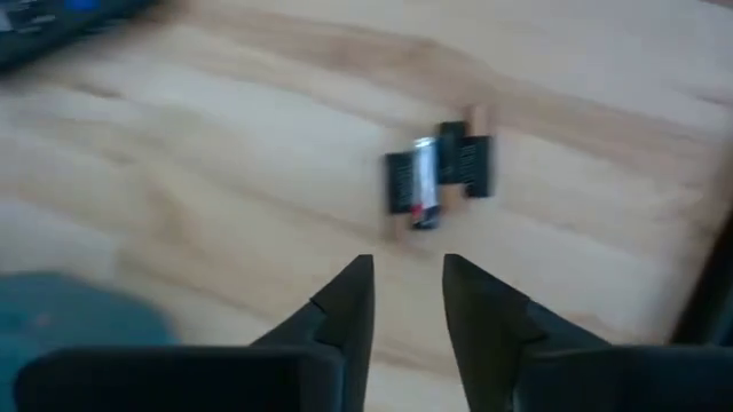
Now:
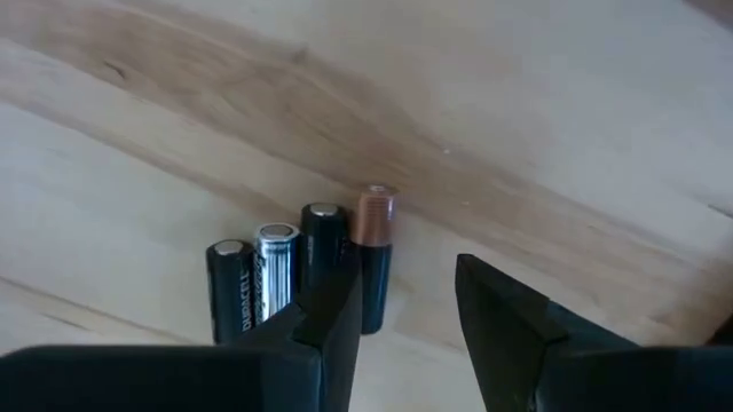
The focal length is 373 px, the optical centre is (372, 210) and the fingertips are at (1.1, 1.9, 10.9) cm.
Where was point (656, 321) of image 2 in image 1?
[688, 187]
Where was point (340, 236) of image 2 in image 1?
[460, 137]
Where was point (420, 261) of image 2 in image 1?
[510, 156]
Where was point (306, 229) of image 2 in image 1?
[441, 134]
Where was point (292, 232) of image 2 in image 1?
[431, 140]
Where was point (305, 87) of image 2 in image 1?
[432, 59]
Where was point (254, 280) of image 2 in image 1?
[413, 169]
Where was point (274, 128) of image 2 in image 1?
[417, 83]
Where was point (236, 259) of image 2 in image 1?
[399, 158]
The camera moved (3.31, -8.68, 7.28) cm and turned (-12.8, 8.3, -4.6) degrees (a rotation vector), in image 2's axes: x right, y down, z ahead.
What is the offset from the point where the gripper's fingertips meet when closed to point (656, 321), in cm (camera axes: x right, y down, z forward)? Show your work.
In image 1: (688, 187)
Lens distortion: small
Corrected for the turn = (688, 187) rotated by (12.8, -8.3, 4.6) degrees = (616, 130)
Disparity in y = 130 - 321 = -191 px
Pixels from centre = 130 - 210 = -80 px
Depth = (focal length * move down - pixels from centre * move ahead) / disparity = (373 * (-8.68) - (-80) * 7.28) / (-191) = (-3237.64 - (-582.4)) / (-191) = -2655.24 / (-191) = 13.9 cm
Right of the camera = (x - centre x) * depth / focal length = (656 - 372) * 13.9 / 373 = 10.6 cm
Down from the camera = (y - centre y) * depth / focal length = (321 - 210) * 13.9 / 373 = 4.1 cm
From the fingertips = (right, down, depth) - fingertips = (10.6, 4.1, 13.9) - (1.1, 1.9, 10.9) = (9.5, 2.2, 3.0) cm
Between the fingers? no
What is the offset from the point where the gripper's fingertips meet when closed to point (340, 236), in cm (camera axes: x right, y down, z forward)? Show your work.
In image 1: (460, 137)
Lens distortion: small
Corrected for the turn = (460, 137) rotated by (12.8, -8.3, 4.6) degrees = (418, 54)
Disparity in y = 54 - 236 = -182 px
Pixels from centre = 54 - 210 = -156 px
Depth = (focal length * move down - pixels from centre * move ahead) / disparity = (373 * (-8.68) - (-156) * 7.28) / (-182) = (-3237.64 - (-1135.68)) / (-182) = -2101.96 / (-182) = 11.5 cm
Right of the camera = (x - centre x) * depth / focal length = (340 - 372) * 11.5 / 373 = -1.0 cm
Down from the camera = (y - centre y) * depth / focal length = (236 - 210) * 11.5 / 373 = 0.8 cm
From the fingertips = (right, down, depth) - fingertips = (-1.0, 0.8, 11.5) - (1.1, 1.9, 10.9) = (-2.1, -1.1, 0.6) cm
Between the fingers? maybe
